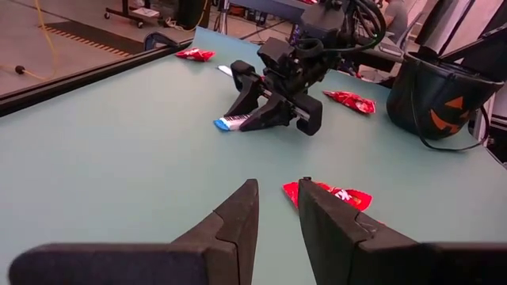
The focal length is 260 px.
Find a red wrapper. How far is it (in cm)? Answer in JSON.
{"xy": [360, 104], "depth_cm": 56.3}
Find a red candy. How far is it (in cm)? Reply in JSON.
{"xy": [354, 197], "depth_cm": 29.3}
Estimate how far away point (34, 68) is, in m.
2.18
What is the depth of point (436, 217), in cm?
32.1
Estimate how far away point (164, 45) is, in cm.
61.1
